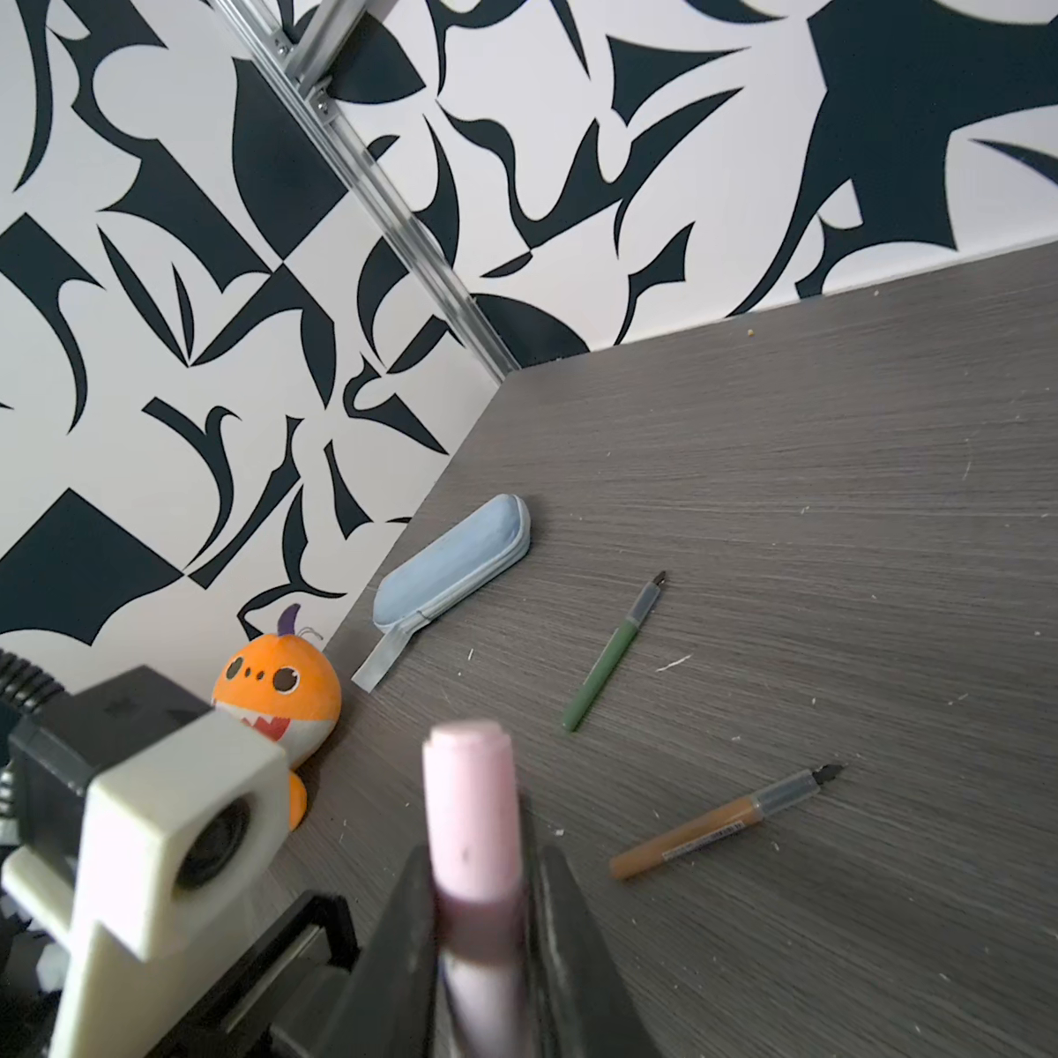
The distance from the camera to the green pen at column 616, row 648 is 0.398 metres.
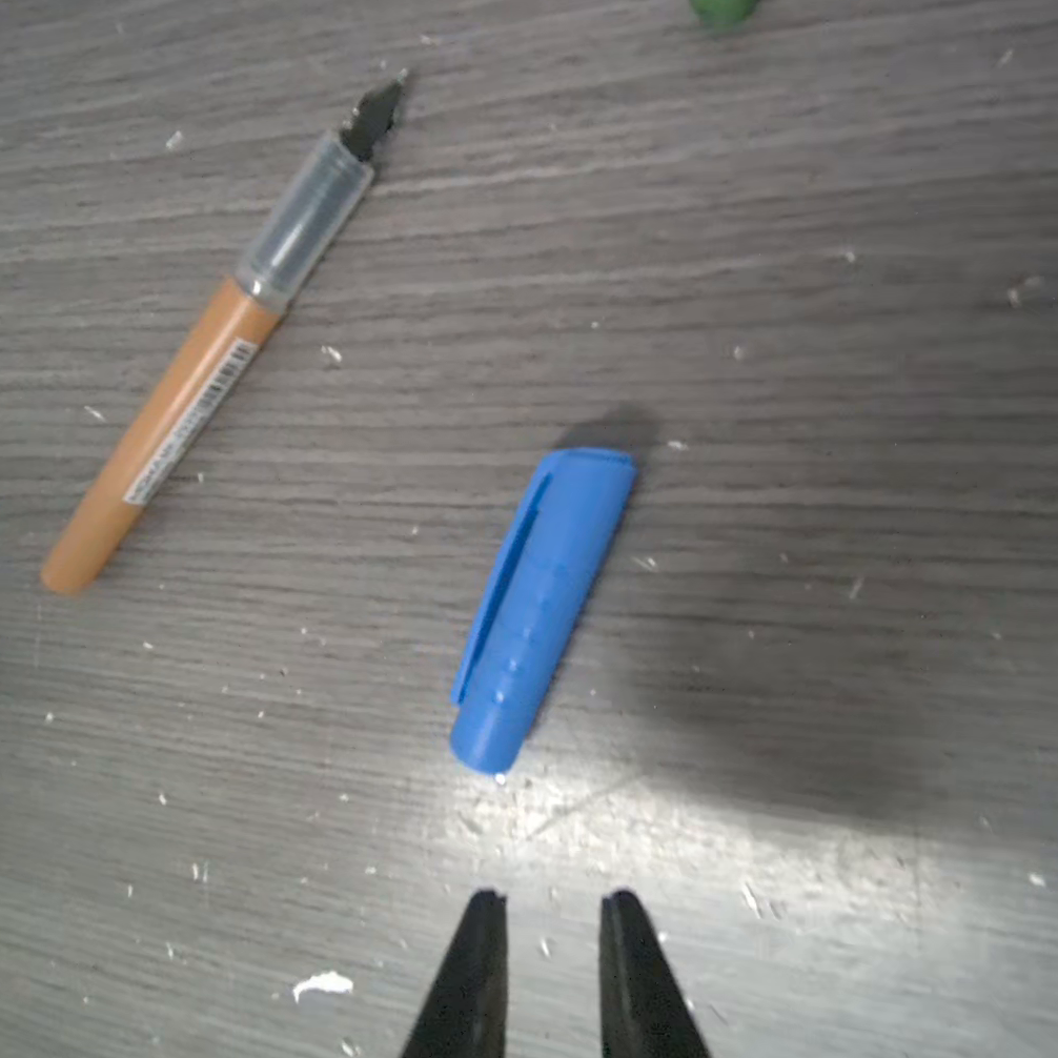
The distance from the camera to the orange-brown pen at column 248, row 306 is 0.133 metres.
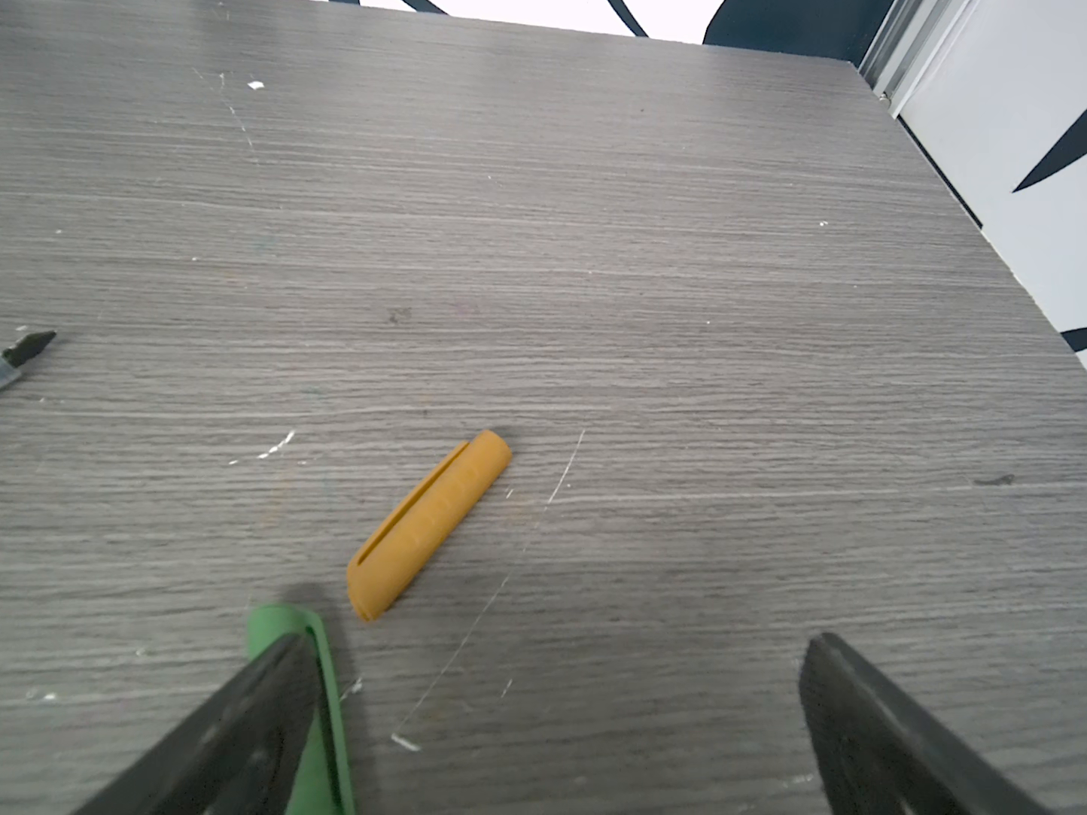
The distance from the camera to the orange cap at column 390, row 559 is 0.137 metres.
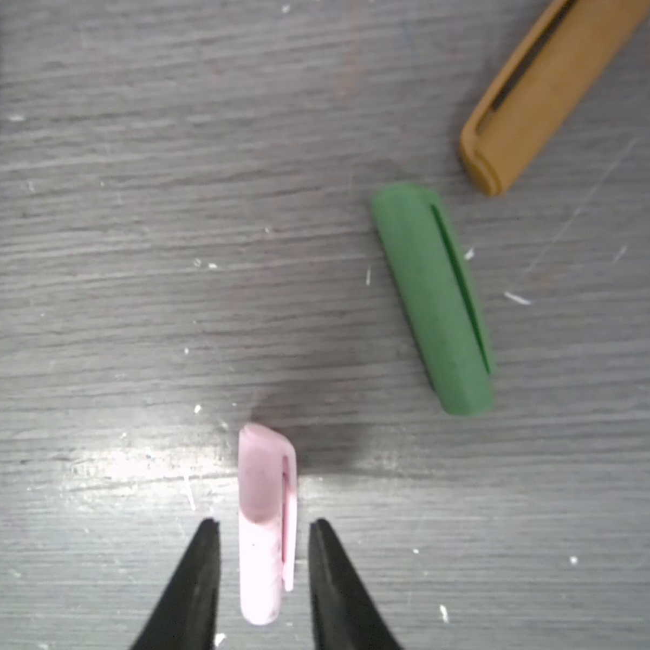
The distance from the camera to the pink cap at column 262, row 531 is 0.095 metres.
